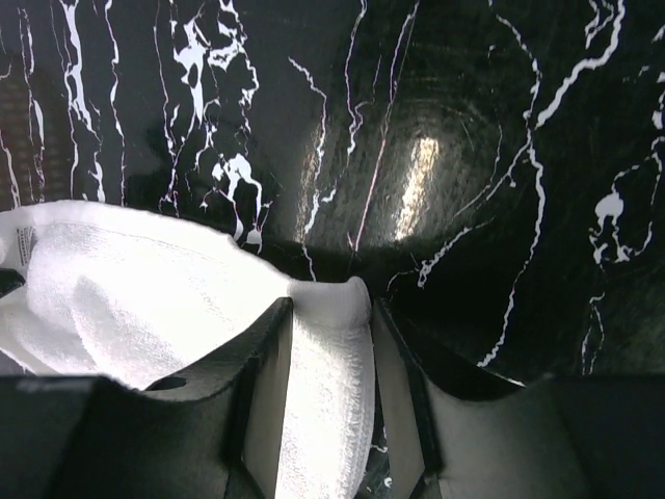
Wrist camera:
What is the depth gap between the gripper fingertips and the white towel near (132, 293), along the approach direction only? 53 millimeters.
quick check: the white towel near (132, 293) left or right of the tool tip Left.
